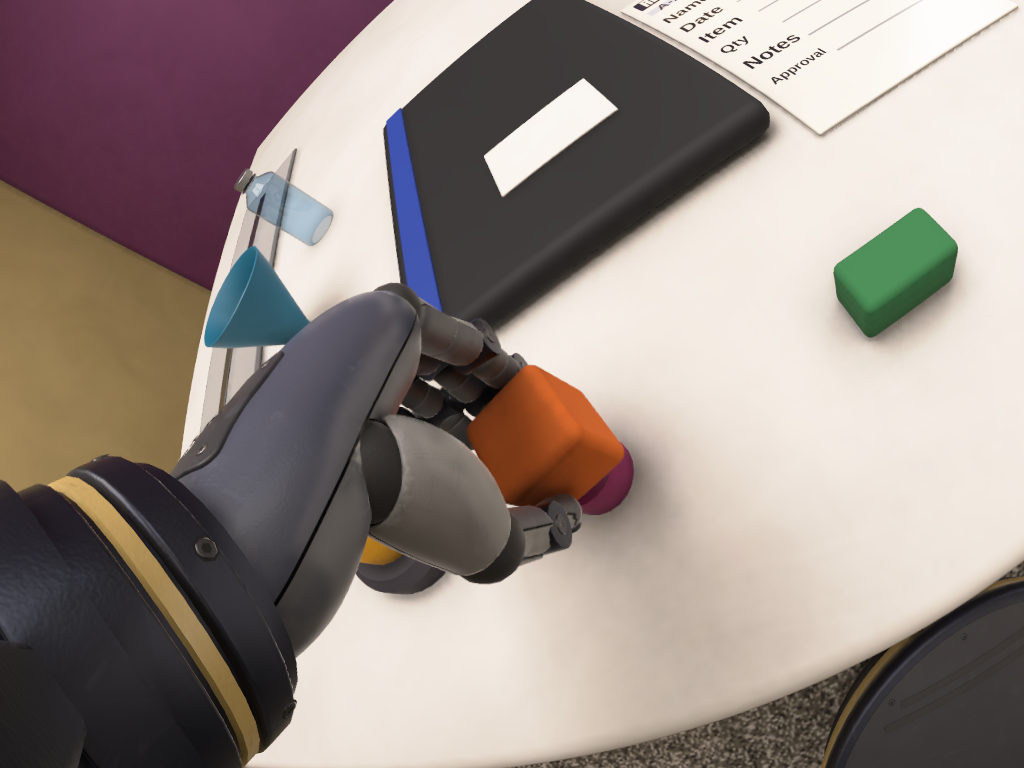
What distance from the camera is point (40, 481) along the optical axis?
4.112ft

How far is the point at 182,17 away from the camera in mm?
1347

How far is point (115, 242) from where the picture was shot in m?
2.03

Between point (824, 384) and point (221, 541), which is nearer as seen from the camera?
point (221, 541)

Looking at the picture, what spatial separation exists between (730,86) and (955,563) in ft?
0.89

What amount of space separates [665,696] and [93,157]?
2.84 meters

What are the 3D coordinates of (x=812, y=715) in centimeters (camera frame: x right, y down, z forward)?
(51.8, 57.2, 61.6)

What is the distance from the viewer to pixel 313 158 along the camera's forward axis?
0.79 meters

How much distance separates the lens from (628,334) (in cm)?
25.7

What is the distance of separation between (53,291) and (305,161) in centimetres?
192.1

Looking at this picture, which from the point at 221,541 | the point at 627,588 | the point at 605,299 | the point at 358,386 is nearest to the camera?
the point at 221,541

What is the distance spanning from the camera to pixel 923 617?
0.419 ft

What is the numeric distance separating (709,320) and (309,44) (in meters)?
2.23

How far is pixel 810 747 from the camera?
1.938 ft

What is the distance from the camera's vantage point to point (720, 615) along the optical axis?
17.8cm

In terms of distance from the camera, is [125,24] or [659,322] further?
[125,24]

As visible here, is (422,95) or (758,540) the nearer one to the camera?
(758,540)

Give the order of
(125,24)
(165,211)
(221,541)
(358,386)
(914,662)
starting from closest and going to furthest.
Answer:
(221,541)
(358,386)
(914,662)
(125,24)
(165,211)

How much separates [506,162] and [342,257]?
25.6 centimetres

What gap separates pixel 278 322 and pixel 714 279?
365mm

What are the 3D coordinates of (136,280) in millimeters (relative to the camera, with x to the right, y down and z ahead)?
(-1979, -546, 2073)

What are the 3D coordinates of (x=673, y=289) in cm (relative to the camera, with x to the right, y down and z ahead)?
(8.5, -4.9, 24.9)

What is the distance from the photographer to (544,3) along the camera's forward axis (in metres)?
0.43
